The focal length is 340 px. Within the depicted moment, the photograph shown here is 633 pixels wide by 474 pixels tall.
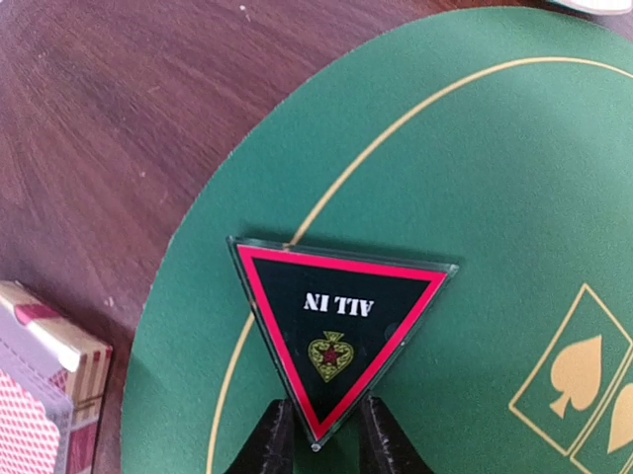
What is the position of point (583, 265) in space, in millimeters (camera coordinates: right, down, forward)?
(100, 12, 101)

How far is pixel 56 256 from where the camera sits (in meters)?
0.108

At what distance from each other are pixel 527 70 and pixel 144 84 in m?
0.170

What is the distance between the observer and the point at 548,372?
9.4cm

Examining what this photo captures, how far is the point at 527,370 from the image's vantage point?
9.5 cm

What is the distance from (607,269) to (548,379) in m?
0.052

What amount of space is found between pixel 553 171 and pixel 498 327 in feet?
0.214

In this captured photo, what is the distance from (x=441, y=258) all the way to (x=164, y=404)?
0.105 metres

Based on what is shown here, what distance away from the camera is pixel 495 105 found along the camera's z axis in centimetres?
11.5

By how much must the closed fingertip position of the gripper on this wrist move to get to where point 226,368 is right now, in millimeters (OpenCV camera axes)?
(-32, -12, 6)

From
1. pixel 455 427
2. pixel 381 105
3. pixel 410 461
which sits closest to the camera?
pixel 410 461

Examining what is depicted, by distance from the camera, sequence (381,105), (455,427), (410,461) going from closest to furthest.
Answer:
(410,461)
(455,427)
(381,105)

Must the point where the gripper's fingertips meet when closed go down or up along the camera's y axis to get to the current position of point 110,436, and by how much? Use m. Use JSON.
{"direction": "down", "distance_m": 0.023}

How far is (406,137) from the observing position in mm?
112

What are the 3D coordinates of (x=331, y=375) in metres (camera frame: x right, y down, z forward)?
(0.003, 0.040, 0.090)

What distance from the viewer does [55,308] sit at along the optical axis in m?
0.104

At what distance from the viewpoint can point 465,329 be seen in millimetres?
99

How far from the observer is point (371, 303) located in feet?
0.301

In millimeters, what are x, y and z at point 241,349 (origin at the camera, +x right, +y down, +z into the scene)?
(-25, 36, 99)

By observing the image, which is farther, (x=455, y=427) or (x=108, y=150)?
(x=108, y=150)

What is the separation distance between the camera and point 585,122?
0.113 m

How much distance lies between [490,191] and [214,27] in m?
0.136

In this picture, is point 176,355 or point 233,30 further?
point 233,30

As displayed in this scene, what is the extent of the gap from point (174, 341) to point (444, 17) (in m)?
0.173

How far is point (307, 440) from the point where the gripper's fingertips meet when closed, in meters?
0.013

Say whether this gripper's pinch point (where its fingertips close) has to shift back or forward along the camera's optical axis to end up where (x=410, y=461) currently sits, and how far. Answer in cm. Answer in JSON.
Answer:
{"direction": "back", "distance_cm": 3.3}

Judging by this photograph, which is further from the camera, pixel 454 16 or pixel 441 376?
pixel 454 16
